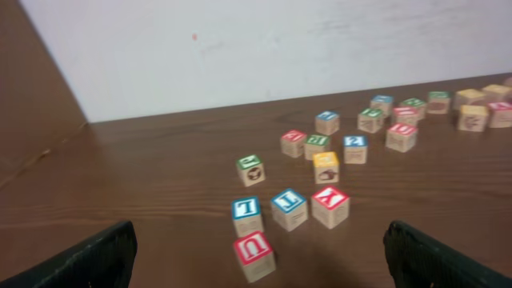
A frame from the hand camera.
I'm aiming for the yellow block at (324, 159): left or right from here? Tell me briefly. Right, as far as I can tell.
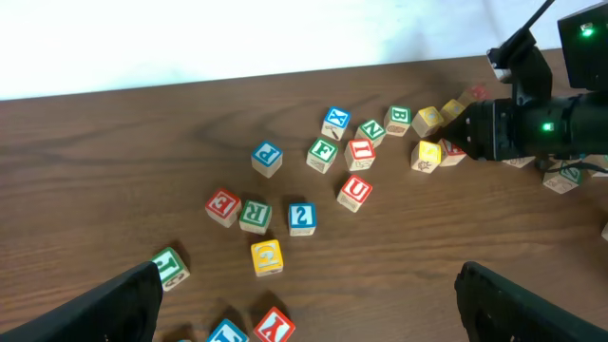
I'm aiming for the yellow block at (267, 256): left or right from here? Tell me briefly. Left, as far as I can tell.
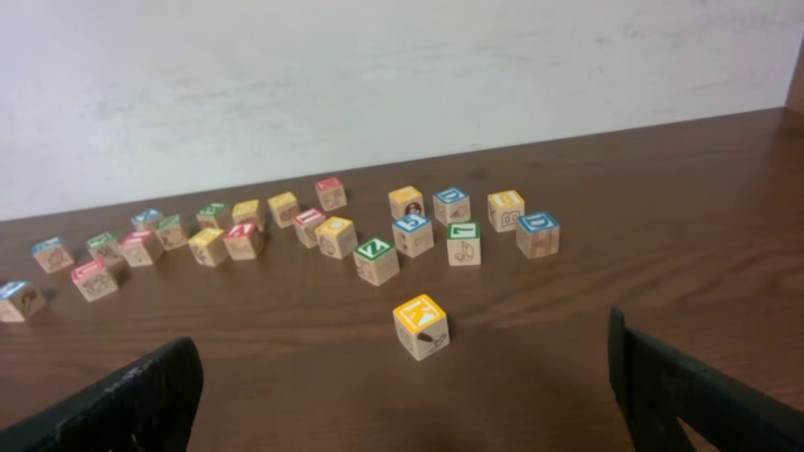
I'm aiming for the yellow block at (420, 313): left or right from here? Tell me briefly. Right, as far as I can tell.
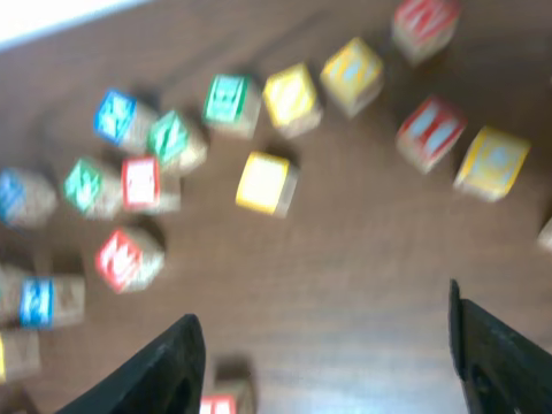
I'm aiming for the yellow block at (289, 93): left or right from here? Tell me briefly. Left, as far as I can tell.
